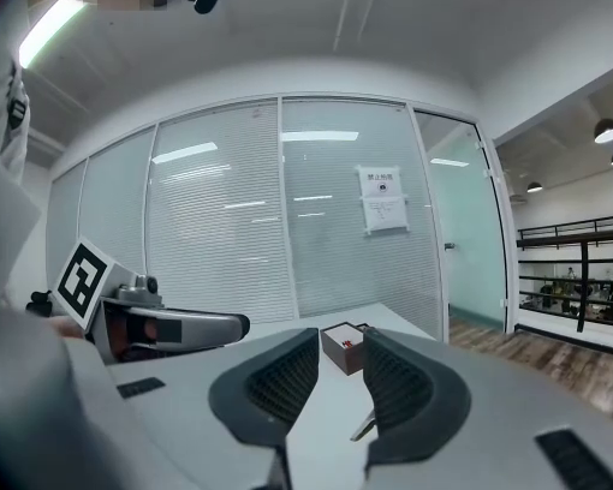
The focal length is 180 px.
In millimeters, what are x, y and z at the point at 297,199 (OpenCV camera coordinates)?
(-63, -295, 1185)

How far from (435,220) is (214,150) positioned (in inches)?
68.44

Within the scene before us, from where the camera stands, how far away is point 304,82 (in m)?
1.236

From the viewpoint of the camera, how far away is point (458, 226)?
4.465 ft

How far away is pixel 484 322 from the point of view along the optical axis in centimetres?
139.9

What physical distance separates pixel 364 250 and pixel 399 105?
4.422 ft

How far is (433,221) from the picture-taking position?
1.169 metres

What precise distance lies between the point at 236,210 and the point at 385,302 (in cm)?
117.7

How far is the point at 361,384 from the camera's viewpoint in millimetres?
441

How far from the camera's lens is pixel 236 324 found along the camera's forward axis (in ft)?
0.505

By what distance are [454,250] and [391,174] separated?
1.313 m

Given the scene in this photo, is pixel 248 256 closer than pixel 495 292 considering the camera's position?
Yes

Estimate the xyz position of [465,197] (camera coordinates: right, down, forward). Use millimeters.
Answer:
(1449, -444, 1256)

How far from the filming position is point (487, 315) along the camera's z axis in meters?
1.382

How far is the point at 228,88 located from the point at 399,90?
1.521 m

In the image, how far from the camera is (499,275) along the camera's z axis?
4.041 ft

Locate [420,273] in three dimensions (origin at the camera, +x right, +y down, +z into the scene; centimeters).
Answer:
(82.0, 21.4, 115.6)

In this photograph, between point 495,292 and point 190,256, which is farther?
point 495,292

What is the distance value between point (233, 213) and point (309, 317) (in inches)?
32.61

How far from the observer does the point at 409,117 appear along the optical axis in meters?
1.216
